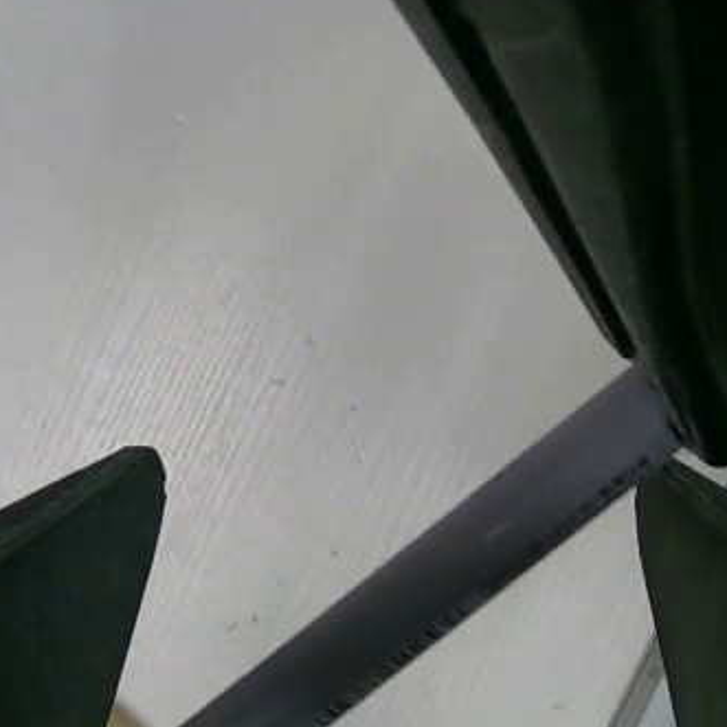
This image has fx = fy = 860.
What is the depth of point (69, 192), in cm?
29.1
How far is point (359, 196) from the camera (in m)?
0.28
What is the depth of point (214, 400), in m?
0.29
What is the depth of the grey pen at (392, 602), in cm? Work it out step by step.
True span ≈ 1.1 cm
Edges: (371, 575), (426, 646)
Span in the image = √((426 − 371)² + (646 − 575)²) = 90 px
Distance from the camera = focal length × true span ÷ span in the image = 860 × 1.1 ÷ 90 = 10.5 cm
